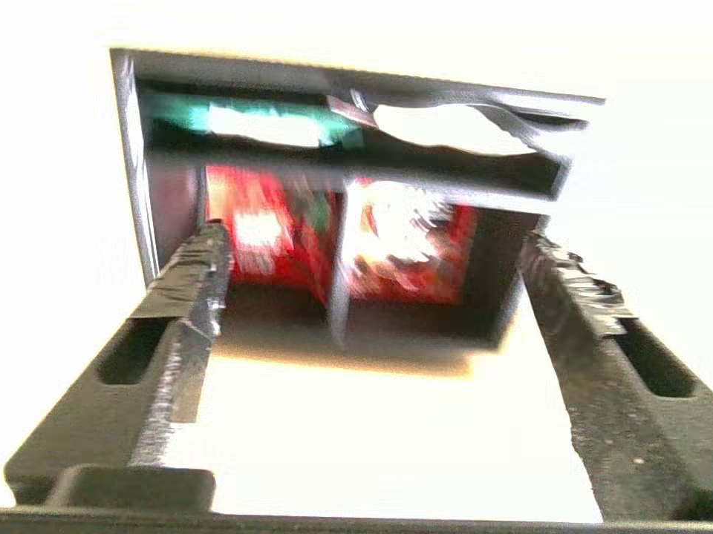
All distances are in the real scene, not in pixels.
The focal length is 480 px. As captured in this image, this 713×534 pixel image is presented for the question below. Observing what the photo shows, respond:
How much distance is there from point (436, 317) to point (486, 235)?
52mm

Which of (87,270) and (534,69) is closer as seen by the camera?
(534,69)

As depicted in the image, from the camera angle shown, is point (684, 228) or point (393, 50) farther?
point (684, 228)

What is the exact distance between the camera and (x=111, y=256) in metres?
0.250

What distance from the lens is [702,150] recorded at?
9.17 inches

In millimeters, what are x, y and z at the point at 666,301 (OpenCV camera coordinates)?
(172, 19, 272)

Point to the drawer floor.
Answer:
[376,415]

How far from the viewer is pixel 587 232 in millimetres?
250

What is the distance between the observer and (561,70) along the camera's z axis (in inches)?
8.34

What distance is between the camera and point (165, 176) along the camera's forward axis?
7.28 inches

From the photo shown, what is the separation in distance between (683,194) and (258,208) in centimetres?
21.2

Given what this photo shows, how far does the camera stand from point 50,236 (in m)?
0.243

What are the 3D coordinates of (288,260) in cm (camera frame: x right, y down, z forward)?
(-3.7, -0.3, 25.3)

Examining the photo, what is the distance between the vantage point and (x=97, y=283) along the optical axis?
25.9cm

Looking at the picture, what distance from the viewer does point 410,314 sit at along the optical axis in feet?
0.855

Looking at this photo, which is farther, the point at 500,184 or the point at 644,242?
the point at 644,242

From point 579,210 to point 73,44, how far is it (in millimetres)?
250

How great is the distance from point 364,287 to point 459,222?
0.062 meters
